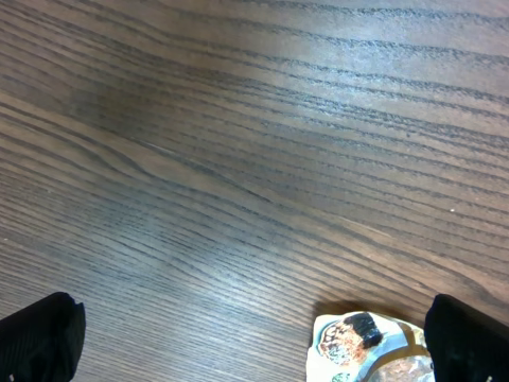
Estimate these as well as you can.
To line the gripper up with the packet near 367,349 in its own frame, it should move 7.1 centimeters right and 9.4 centimeters down.
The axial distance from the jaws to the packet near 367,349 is 6.5 centimeters.
